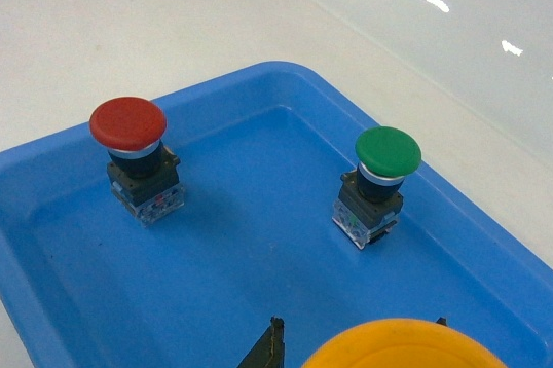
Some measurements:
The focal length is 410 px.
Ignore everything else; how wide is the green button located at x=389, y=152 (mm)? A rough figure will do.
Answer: 37
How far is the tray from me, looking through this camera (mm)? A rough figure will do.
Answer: 233
